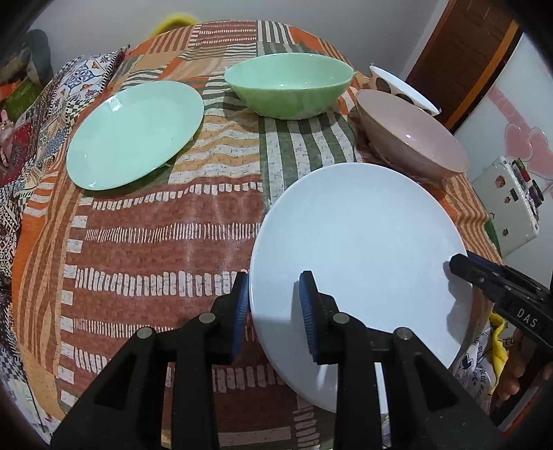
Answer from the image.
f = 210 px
So is the spot at 296,60 further from the camera than 40 centimeters, would you say? Reply YES or NO. -> NO
What is the distance between the camera and the spot at 264,332? Roughly is fine. -> 10 centimeters
Report the point-to-point distance between the spot at 406,252 and the spot at 222,377. Roughly is fine. -> 17 centimeters
